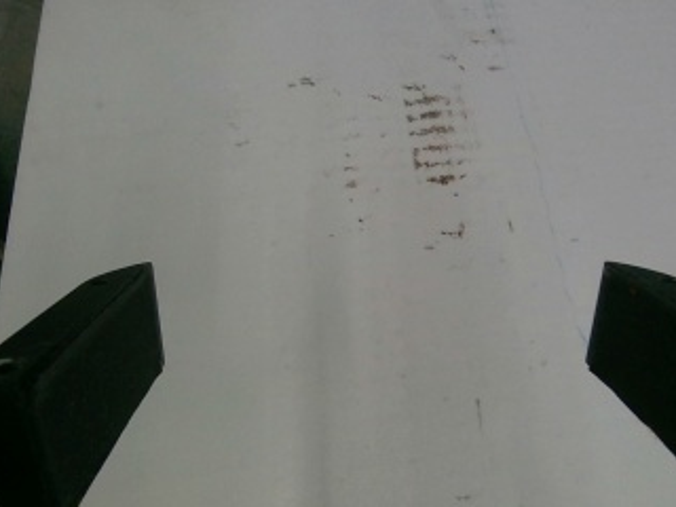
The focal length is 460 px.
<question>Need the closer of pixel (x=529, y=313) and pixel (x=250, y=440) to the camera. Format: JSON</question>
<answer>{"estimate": "pixel (x=250, y=440)"}</answer>
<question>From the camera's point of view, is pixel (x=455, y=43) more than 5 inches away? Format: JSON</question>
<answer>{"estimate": true}</answer>
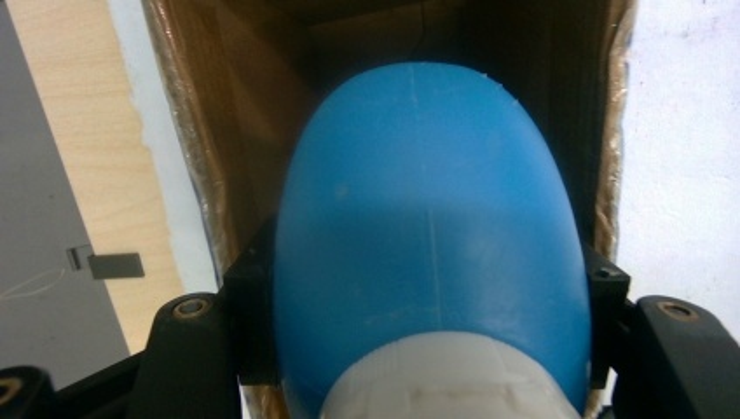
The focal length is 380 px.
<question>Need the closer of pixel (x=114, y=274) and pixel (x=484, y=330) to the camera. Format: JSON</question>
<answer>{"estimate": "pixel (x=484, y=330)"}</answer>
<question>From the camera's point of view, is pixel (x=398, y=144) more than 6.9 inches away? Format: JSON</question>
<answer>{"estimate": false}</answer>
